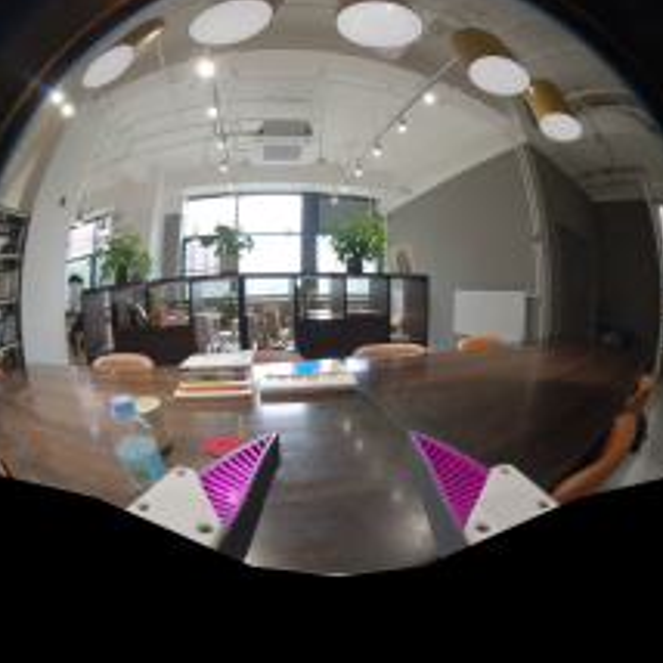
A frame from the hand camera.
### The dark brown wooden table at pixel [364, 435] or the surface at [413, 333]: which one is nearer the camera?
dark brown wooden table at pixel [364, 435]

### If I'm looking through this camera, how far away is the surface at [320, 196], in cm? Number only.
629.2

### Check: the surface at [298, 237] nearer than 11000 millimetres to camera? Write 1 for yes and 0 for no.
1

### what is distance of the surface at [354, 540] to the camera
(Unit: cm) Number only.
25.0

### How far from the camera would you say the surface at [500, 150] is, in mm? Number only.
2616

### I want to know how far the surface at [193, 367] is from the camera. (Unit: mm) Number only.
752

